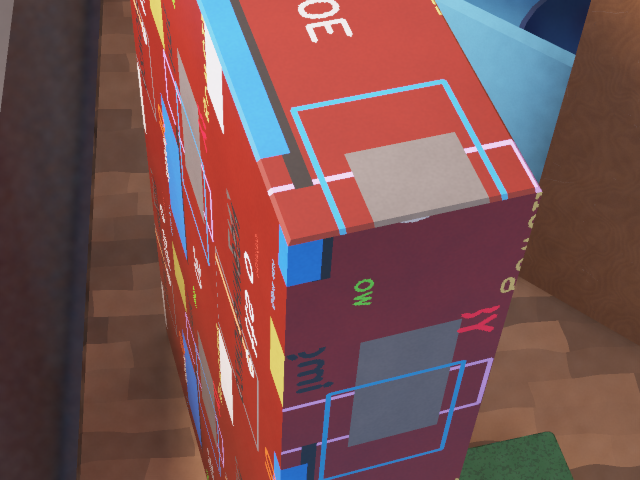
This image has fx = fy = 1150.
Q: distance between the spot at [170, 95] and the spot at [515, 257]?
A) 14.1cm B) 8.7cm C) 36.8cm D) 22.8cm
A)
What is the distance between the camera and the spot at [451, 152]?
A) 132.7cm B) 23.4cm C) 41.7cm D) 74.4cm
B)
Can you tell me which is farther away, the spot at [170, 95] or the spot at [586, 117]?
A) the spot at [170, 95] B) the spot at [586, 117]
B)
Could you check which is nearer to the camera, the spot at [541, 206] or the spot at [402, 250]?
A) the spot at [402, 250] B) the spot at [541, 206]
A)
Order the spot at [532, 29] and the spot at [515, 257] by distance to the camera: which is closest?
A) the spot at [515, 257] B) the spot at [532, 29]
A)
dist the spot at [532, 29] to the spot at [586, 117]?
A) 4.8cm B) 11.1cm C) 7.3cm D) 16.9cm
D)
